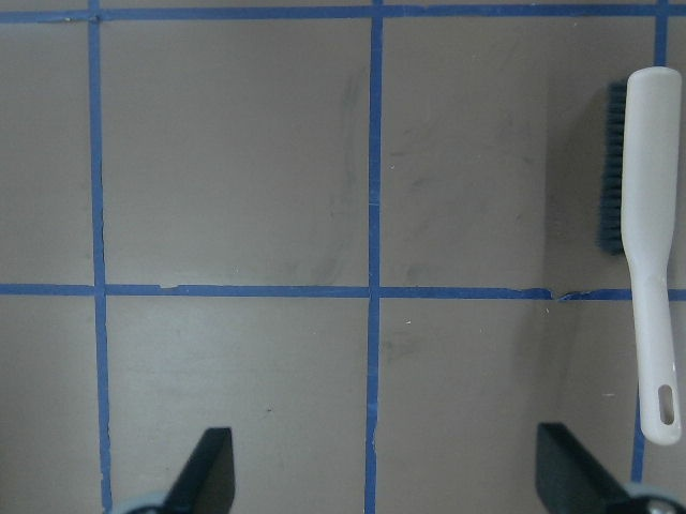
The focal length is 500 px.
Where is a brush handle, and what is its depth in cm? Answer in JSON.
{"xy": [654, 88], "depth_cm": 36.3}
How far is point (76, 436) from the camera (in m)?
0.459
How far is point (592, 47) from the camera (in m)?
0.413
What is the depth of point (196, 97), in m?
0.428
